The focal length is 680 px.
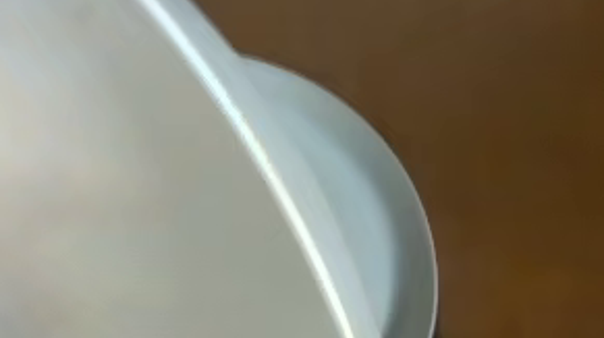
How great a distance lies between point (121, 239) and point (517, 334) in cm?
26.7

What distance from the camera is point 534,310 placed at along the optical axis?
34.3 centimetres

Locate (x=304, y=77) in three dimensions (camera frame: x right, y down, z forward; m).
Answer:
(0.003, -0.050, 0.379)

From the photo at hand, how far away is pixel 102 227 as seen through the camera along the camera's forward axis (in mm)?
119

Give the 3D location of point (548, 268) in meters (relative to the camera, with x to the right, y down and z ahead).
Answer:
(0.138, 0.056, 0.360)

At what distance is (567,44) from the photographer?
46.5 cm

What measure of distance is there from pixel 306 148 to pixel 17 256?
20.3 cm

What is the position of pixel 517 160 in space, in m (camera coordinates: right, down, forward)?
(0.130, -0.005, 0.395)

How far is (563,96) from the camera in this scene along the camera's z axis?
437 millimetres

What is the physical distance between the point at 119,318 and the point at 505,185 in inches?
11.73

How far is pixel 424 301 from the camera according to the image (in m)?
0.29

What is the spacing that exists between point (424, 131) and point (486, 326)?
11.8 cm

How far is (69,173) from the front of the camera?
0.382ft

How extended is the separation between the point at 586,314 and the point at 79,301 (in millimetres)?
303

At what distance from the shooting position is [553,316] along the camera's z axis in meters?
0.34

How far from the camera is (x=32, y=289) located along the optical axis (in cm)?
13.2

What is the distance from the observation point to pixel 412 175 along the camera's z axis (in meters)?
0.37
